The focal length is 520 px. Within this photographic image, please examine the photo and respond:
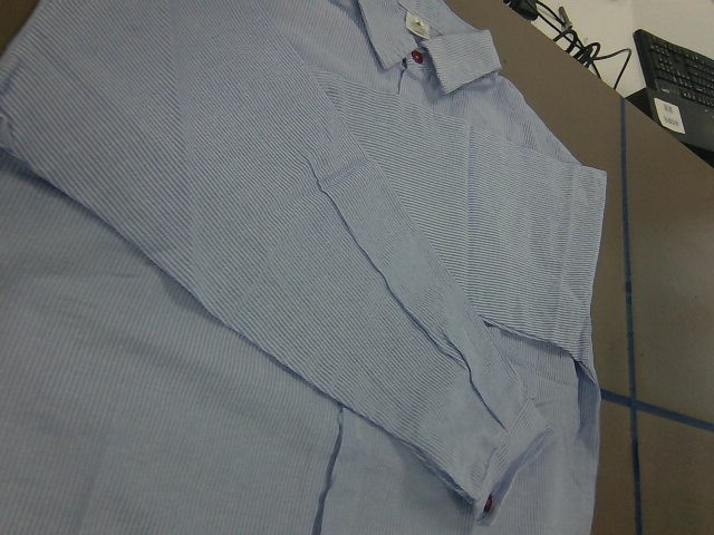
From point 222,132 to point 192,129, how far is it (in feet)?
0.07

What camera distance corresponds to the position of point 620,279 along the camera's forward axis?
57.9 centimetres

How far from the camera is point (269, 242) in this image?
34.7 centimetres

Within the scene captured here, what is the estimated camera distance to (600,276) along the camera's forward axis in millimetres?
559

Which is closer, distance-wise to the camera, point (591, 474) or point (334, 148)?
point (334, 148)

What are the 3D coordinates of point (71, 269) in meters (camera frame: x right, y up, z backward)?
(-0.155, 0.001, -0.281)

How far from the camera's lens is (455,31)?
1.676 feet

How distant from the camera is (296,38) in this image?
15.81 inches

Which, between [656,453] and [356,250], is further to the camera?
[656,453]

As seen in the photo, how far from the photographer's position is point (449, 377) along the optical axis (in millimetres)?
404

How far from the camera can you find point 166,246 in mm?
311

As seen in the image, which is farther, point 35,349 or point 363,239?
point 363,239

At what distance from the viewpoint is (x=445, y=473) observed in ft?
1.19

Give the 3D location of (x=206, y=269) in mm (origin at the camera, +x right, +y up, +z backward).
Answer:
(-93, 1, -320)

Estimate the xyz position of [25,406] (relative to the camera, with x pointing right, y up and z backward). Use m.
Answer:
(-0.164, -0.067, -0.255)

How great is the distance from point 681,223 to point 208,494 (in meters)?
0.68

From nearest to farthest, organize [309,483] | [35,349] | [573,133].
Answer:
1. [35,349]
2. [309,483]
3. [573,133]

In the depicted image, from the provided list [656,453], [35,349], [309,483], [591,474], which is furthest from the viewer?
[656,453]

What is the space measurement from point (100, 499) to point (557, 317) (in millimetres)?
395

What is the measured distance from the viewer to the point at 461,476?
0.37 metres

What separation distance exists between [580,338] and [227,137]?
372 millimetres

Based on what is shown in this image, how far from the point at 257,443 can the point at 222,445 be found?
22 mm

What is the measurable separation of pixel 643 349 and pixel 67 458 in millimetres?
557
